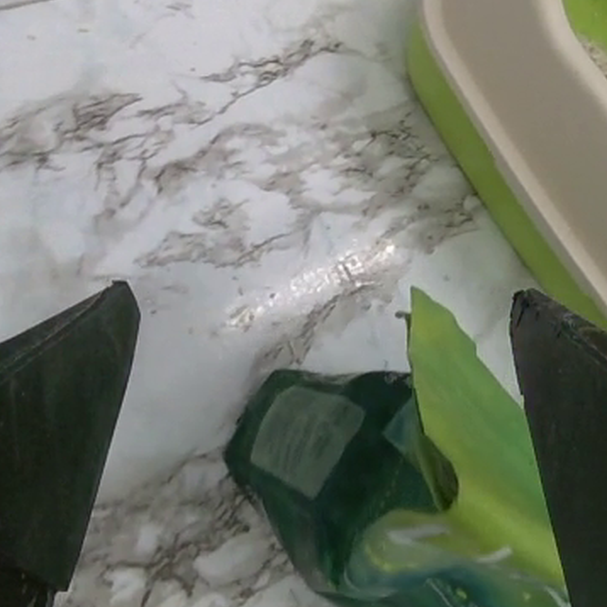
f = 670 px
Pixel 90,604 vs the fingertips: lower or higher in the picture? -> Pixel 90,604 is lower in the picture.
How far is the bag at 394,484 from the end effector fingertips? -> About 128 mm from the bag at 394,484.
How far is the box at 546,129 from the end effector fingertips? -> About 262 mm from the box at 546,129.
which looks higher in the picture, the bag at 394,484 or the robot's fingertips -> In the picture, the robot's fingertips appear higher than the bag at 394,484.
